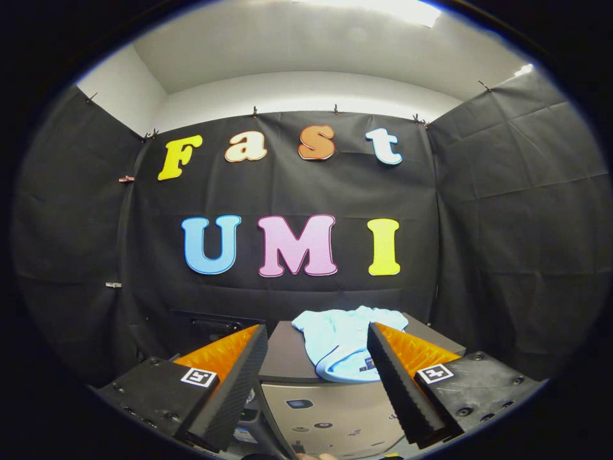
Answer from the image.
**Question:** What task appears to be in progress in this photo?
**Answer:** Handling a piece of fabric

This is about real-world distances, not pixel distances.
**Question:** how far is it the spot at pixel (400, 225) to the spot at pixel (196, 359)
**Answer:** 1040 mm

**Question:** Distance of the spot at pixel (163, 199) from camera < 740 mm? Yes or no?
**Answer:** No

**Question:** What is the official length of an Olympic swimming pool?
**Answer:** 50 metres

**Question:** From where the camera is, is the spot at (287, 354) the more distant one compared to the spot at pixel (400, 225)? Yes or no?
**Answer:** No

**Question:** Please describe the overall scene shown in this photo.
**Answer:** A wide-angle view shows a two-jaw gripper with orange inserts and black-and-white markers reaching toward a light blue piece of fabric on a dark surface. Black curtains surround the area, and large colourful letters on the back curtain spell out "Fast UMI". A white wall and ceiling are visible above the curtains.

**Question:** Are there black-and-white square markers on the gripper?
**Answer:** Yes, there is a black-and-white square marker on each side of the gripper.

